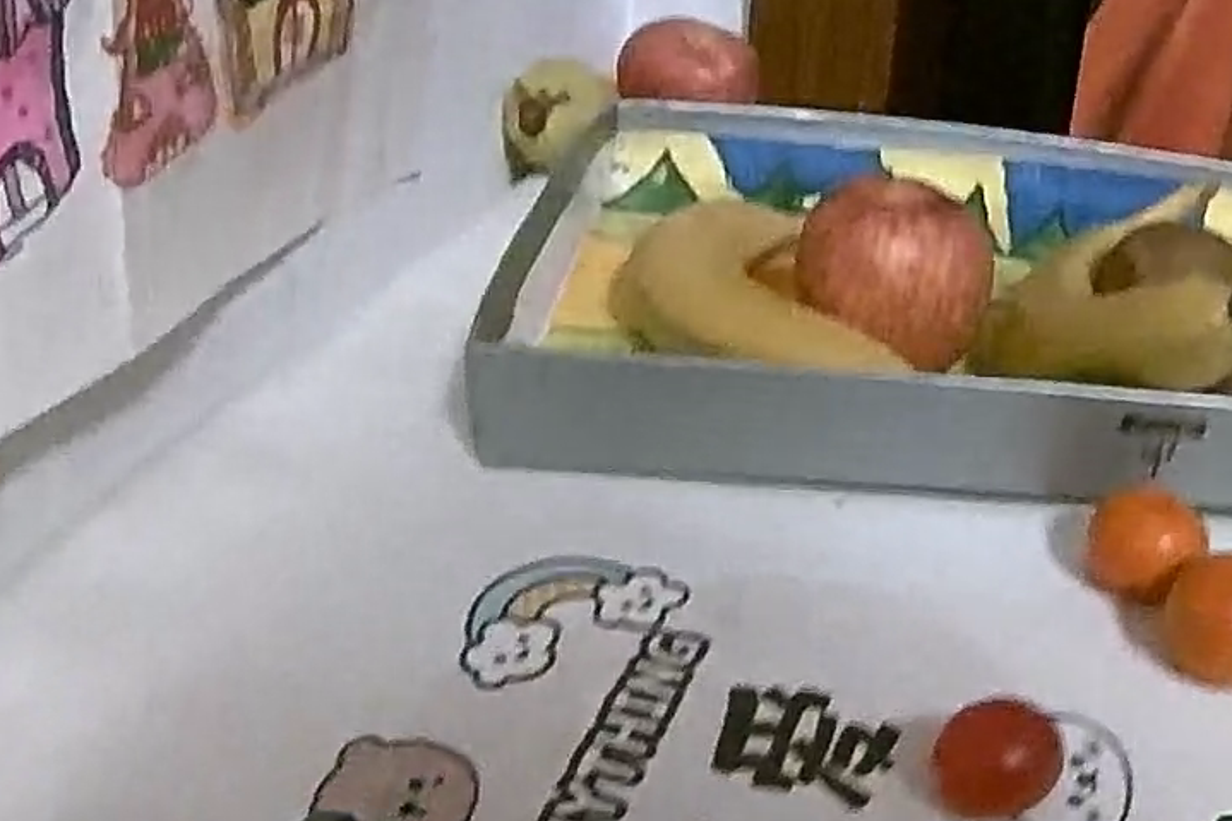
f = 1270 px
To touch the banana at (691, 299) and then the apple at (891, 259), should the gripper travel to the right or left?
right
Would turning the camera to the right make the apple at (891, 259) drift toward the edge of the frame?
no
